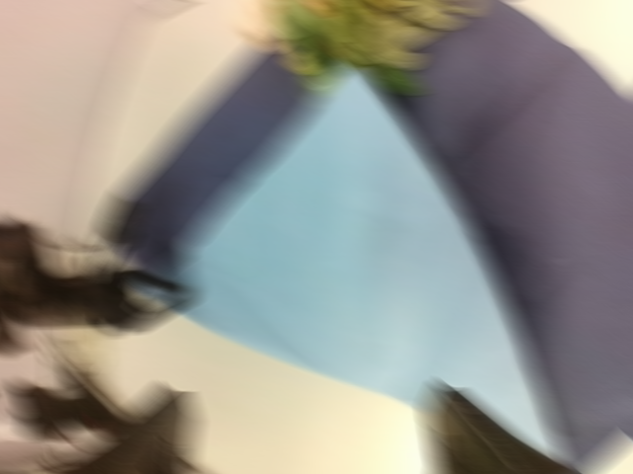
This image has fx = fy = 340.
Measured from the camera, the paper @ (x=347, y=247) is 295 mm away.
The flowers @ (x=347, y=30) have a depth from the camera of 258 mm.
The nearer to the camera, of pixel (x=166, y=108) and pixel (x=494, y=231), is pixel (x=494, y=231).
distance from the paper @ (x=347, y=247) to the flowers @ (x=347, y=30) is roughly 193 mm
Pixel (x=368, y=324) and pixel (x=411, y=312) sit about 39 mm from each other.
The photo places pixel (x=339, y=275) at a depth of 296 mm.
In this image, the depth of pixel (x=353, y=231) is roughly 293 mm.
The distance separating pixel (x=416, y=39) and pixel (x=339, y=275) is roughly 235 mm.
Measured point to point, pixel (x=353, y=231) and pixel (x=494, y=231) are 118 mm apart.
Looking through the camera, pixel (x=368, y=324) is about 278 mm away.
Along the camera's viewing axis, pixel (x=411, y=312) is 261 mm out.
